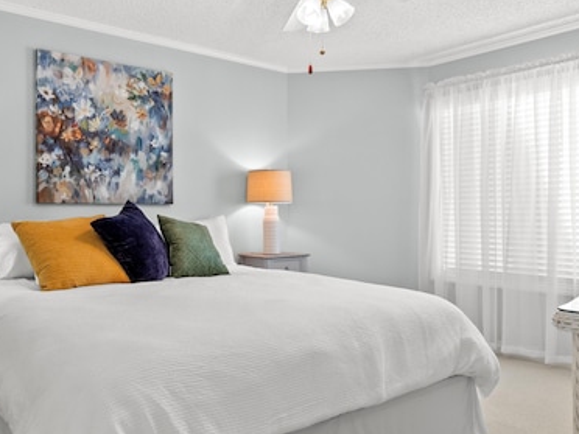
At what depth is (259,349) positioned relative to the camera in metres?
1.80

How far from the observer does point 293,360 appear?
1.86 metres

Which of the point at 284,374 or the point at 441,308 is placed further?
the point at 441,308

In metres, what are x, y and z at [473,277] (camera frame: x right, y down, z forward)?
(1.52, 0.51, 4.60)

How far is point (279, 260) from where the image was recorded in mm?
4381

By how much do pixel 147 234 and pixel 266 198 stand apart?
1.57m

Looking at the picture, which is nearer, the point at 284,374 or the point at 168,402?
the point at 168,402

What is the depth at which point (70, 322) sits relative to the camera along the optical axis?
1866 millimetres

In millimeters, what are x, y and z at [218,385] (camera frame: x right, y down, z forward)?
(-226, 529, 1632)

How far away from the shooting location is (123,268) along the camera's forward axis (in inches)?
115

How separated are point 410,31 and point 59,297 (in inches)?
127

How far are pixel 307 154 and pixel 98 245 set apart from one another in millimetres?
2650

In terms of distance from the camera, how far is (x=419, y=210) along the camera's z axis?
193 inches

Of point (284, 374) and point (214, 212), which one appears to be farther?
point (214, 212)

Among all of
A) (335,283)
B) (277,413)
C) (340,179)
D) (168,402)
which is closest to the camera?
(168,402)

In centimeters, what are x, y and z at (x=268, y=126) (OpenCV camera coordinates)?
(-21, -86, 495)

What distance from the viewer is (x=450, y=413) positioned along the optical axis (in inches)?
100

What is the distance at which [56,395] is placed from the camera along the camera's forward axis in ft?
4.74

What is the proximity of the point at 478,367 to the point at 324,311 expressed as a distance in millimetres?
893

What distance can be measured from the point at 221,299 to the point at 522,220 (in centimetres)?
287

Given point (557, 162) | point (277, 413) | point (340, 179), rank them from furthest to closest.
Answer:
point (340, 179)
point (557, 162)
point (277, 413)

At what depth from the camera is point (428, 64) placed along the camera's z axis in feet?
16.1

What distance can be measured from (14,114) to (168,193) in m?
1.28
